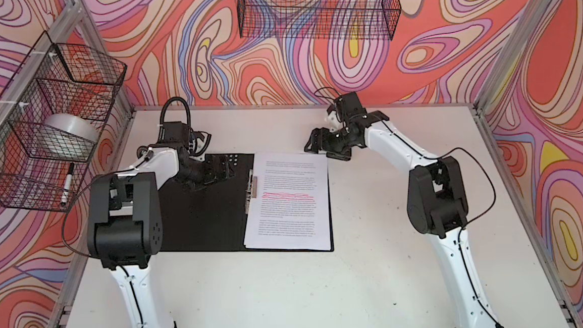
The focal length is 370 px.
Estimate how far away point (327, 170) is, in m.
1.069
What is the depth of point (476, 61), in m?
1.159
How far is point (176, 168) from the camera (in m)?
0.749
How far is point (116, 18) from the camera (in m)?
1.020
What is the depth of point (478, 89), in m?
1.243
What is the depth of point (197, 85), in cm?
120.7
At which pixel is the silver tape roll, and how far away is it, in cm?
(72, 136), 71.3 cm
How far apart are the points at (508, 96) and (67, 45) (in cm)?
121.7
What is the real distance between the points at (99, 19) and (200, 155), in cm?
48.6
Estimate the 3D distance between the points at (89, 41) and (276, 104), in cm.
59.2
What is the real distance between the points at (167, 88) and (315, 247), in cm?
70.6
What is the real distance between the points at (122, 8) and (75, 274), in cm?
69.7
